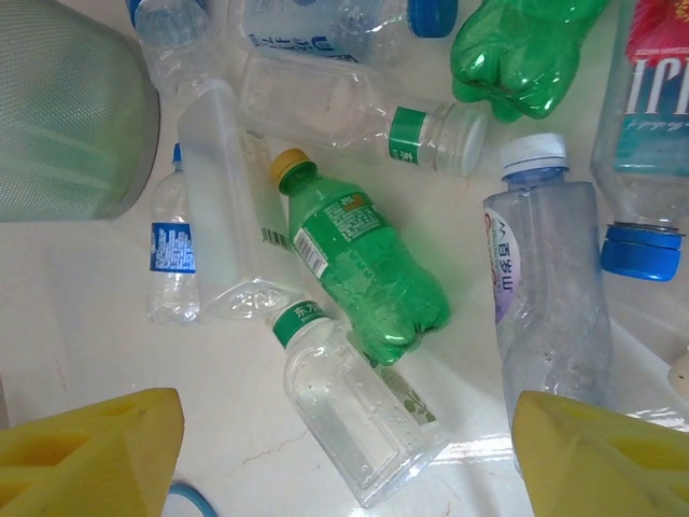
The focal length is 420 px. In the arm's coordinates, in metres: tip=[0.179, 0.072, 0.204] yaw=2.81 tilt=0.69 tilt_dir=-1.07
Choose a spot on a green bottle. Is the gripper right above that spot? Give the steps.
Green bottle: pixel (366, 264)
Where the gripper would land: (495, 318)
Offset right in the image ≈ -0.071 m
Offset up in the image ≈ 0.026 m
Image right, in the arm's axes = (cos(yaw), sin(yaw)) = (cos(2.81), sin(2.81)) = (-0.946, 0.326)
Image up, in the arm's axes = (-sin(yaw), cos(yaw)) = (-0.326, -0.946)
Move = offset right · image right + offset up · image up = -0.071 · (-0.946, 0.326) + 0.026 · (-0.326, -0.946) = (0.059, -0.048) m
Goal = tip + move = (0.179, 0.072) + (0.059, -0.048) = (0.238, 0.024) m
Distance to move = √(0.059² + (-0.048)²) = 0.076 m
Lined up (within 0.02 m)? 0.076 ≥ 0.02, so no
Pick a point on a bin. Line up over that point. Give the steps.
Bin: pixel (65, 108)
Where the gripper would land: (495, 318)
Offset right in the image ≈ -0.341 m
Offset up in the image ≈ 0.154 m
Image right, in the arm's axes = (cos(yaw), sin(yaw)) = (cos(2.81), sin(2.81)) = (-0.946, 0.326)
Image up, in the arm's axes = (-sin(yaw), cos(yaw)) = (-0.326, -0.946)
Move = offset right · image right + offset up · image up = -0.341 · (-0.946, 0.326) + 0.154 · (-0.326, -0.946) = (0.272, -0.257) m
Goal = tip + move = (0.179, 0.072) + (0.272, -0.257) = (0.451, -0.185) m
Distance to move = √(0.272² + (-0.257)²) = 0.374 m
Lined up to begin with (within 0.02 m)? 0.374 ≥ 0.02, so no
